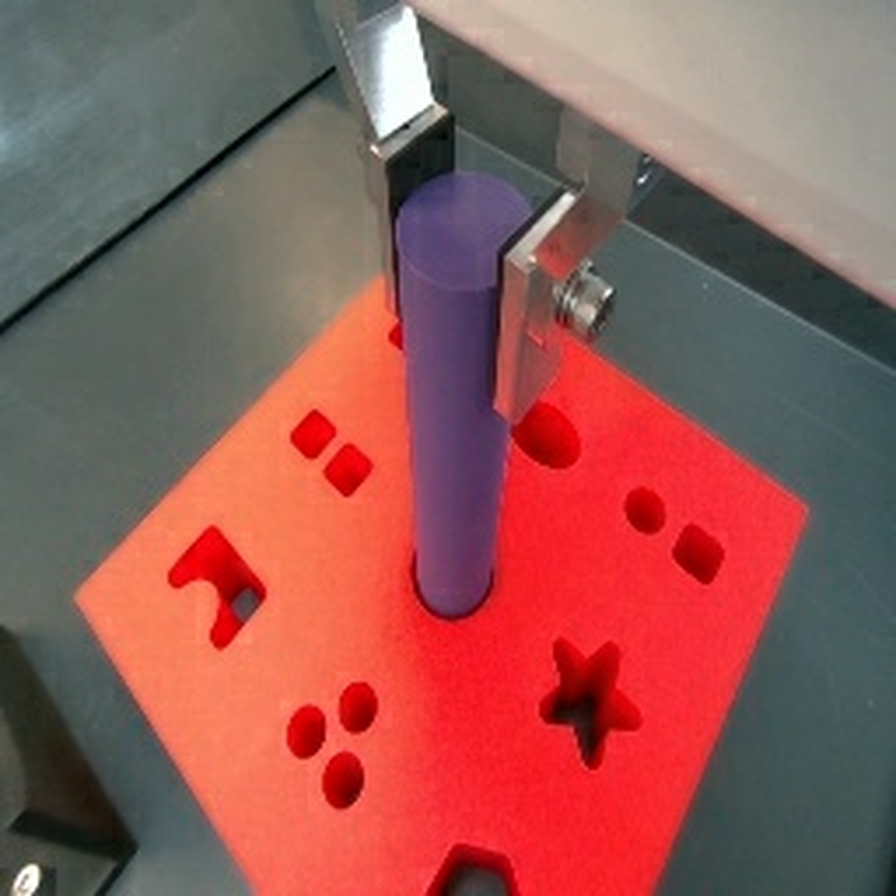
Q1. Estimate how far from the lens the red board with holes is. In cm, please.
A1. 22.8 cm from the camera.

